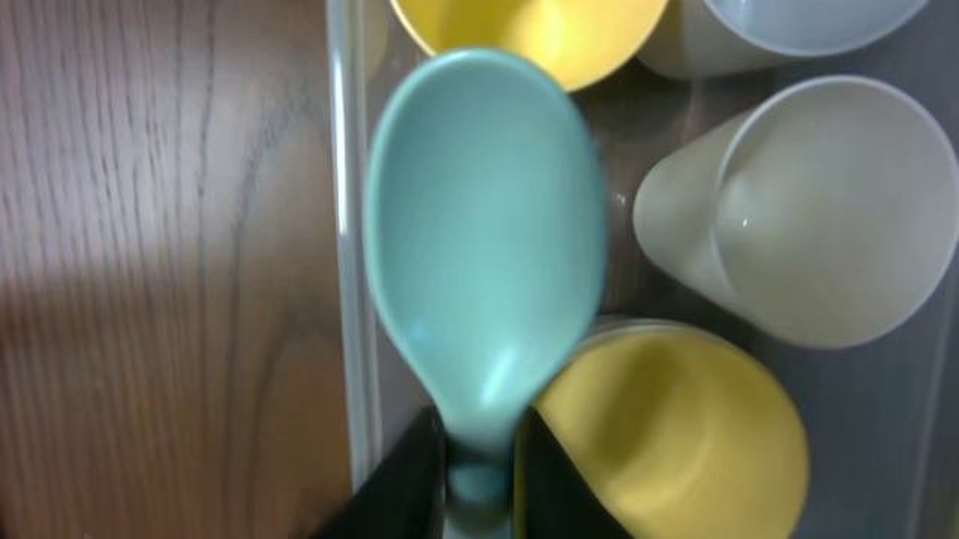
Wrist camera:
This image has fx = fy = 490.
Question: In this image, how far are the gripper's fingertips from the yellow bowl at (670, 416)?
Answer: 125 mm

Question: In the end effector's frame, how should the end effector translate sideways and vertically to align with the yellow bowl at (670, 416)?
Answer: right by 76 mm, down by 61 mm

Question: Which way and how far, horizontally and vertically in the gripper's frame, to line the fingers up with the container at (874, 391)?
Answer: right by 204 mm, down by 89 mm

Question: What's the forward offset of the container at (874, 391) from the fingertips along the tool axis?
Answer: 128 mm

